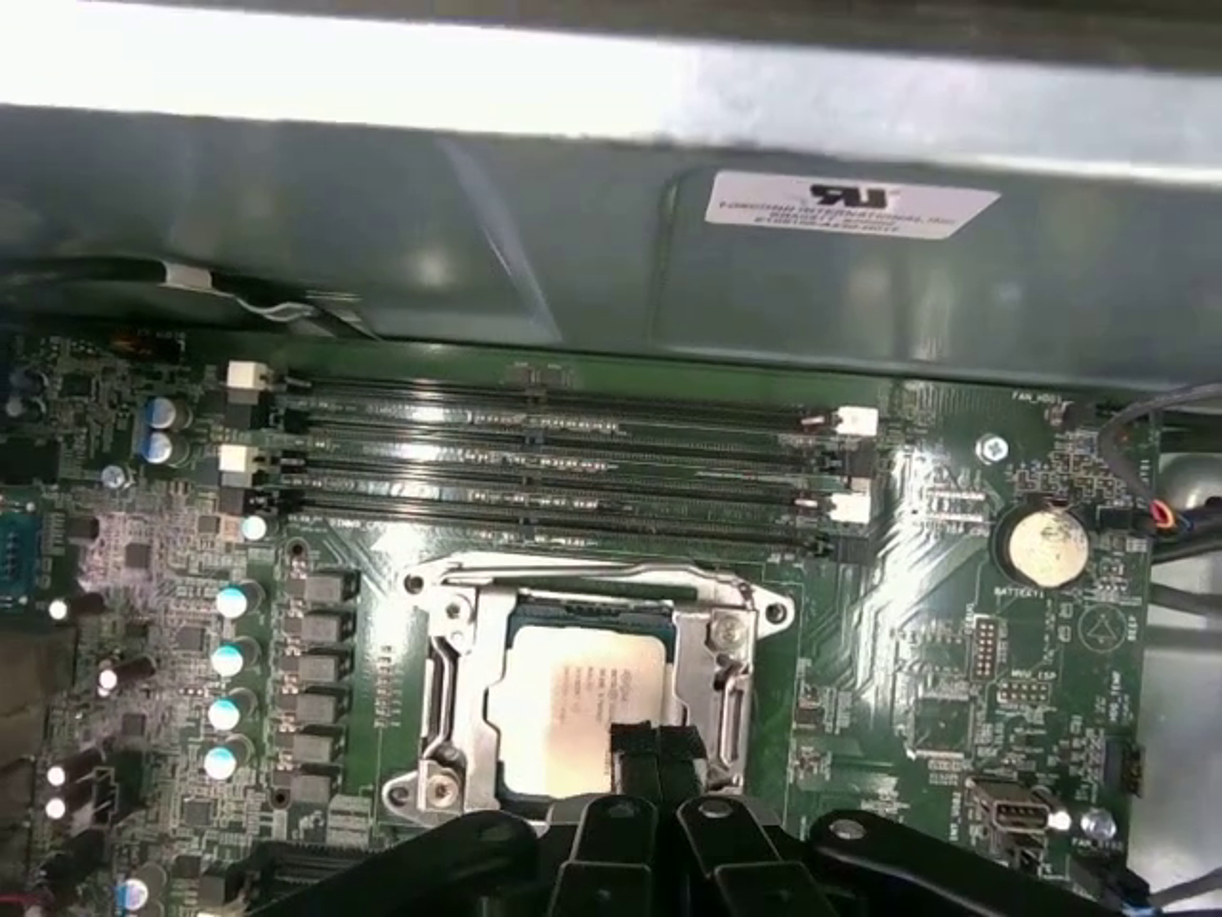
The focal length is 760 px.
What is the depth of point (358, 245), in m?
0.126
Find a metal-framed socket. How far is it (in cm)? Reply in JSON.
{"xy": [443, 669], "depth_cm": 19.4}
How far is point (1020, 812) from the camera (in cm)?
18.4
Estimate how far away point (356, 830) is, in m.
0.200
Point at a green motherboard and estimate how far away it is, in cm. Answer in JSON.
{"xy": [917, 652], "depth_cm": 19.7}
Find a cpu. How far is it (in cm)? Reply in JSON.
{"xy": [564, 698], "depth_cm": 19.1}
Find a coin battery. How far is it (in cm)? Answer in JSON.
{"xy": [1045, 545], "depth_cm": 19.0}
